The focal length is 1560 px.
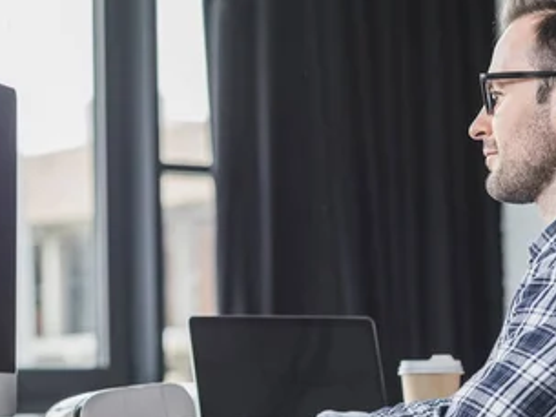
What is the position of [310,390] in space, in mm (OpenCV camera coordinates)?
(58, 323, 2771)

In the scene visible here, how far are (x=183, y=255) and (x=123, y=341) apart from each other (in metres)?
0.24

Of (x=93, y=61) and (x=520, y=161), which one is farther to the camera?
(x=93, y=61)

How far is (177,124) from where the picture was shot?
11.9 ft

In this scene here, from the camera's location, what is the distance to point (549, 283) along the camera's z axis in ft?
5.20

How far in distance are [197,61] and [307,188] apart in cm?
40

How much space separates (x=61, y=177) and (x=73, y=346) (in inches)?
15.3

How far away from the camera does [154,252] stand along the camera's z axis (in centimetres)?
348

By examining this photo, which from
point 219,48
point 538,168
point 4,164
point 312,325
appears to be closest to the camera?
point 538,168

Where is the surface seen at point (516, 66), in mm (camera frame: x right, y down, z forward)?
(283, -169, 1880)

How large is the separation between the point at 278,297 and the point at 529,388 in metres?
1.97

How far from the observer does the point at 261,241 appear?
3.48 meters

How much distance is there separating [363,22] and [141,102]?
57 cm

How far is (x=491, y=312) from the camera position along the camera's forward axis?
383 centimetres

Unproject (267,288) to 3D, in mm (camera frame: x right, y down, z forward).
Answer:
(-24, 177, 3455)

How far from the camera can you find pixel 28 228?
3.52m

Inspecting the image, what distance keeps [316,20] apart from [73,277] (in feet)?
2.68

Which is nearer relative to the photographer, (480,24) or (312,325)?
(312,325)

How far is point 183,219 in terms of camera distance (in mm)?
3596

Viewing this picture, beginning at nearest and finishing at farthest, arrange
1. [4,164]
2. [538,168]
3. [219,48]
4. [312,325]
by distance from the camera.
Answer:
[538,168] < [4,164] < [312,325] < [219,48]

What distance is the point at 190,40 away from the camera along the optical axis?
3639 mm

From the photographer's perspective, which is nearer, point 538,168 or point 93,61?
point 538,168

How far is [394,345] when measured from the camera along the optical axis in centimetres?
362
